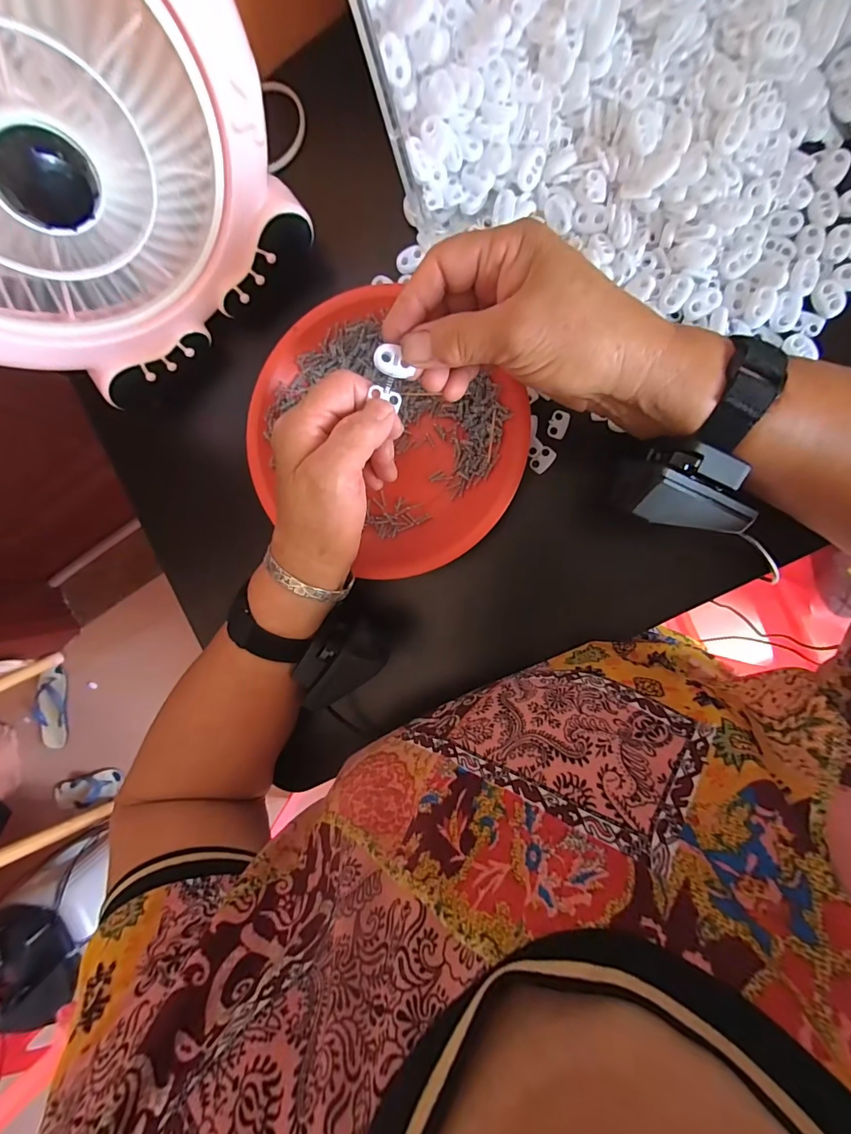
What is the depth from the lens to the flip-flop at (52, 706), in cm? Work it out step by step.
Edges: (52, 667), (54, 750)
Physical size parallel to the image plane ≈ 25.1 cm
Size in the image = sqrt((54 - 52)^2 + (750 - 667)^2) = 83 px
Focal length ≈ 440 px
Distance from the camera = focal length * physical size / size in the image = 440 * 25.1 / 83 = 133.1 cm
